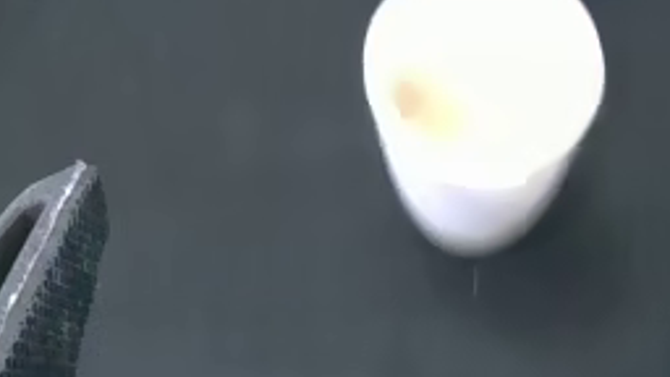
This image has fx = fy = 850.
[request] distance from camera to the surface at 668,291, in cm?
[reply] Estimated at 34.2 cm.
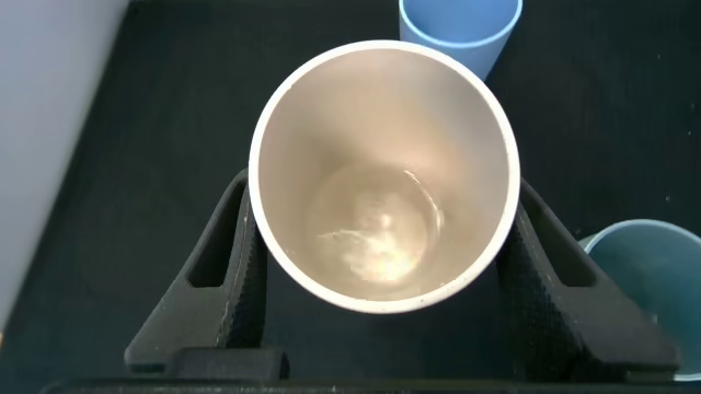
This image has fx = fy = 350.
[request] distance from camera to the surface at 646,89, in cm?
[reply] Estimated at 29.4 cm.
